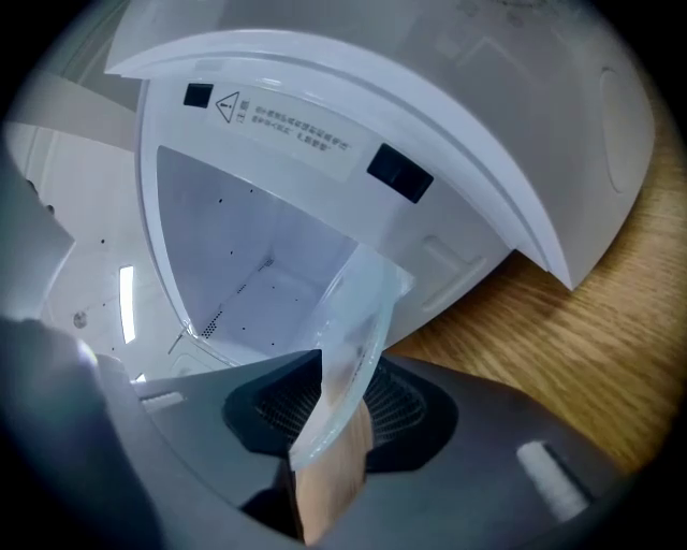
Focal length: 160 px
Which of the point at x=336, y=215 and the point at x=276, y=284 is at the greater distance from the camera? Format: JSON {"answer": "point at x=276, y=284"}
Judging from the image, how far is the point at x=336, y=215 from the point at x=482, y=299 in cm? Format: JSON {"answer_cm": 9.4}
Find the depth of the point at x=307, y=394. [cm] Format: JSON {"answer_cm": 8.3}
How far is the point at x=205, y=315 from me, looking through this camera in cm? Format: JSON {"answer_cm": 21.1}
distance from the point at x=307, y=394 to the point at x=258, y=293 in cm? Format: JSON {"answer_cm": 30.7}
